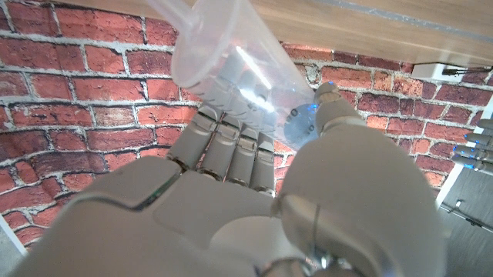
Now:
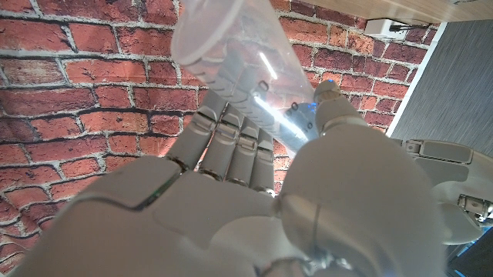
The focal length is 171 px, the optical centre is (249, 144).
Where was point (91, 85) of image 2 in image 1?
[153, 126]
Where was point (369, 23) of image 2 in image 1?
[416, 67]
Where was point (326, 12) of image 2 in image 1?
[369, 60]
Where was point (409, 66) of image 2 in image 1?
[471, 108]
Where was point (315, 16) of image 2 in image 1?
[358, 64]
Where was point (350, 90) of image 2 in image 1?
[399, 133]
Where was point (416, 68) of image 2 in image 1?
[481, 111]
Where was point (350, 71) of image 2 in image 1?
[398, 114]
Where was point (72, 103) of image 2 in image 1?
[137, 141]
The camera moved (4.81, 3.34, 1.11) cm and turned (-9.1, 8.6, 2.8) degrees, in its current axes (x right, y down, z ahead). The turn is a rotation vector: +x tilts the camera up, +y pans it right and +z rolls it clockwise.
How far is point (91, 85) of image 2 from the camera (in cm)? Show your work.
Same point in image 1: (153, 126)
Lens distortion: small
Corrected for the turn = (153, 126) rotated by (9.1, -8.6, -2.8) degrees = (111, 100)
Disparity in x = 111 - 91 = 20 px
Pixels from centre = 111 - 249 = -138 px
Depth = (focal length * move right - pixels from centre * move ahead) / disparity = (171 * 4.81 - (-138) * 1.11) / 20 = (822.51 - (-153.18)) / 20 = 975.69 / 20 = 48.8 cm
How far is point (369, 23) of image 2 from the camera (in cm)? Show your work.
Same point in image 1: (416, 67)
Lens distortion: small, but non-square pixels can throw off triangulation
Estimated depth ≈ 65.1 cm
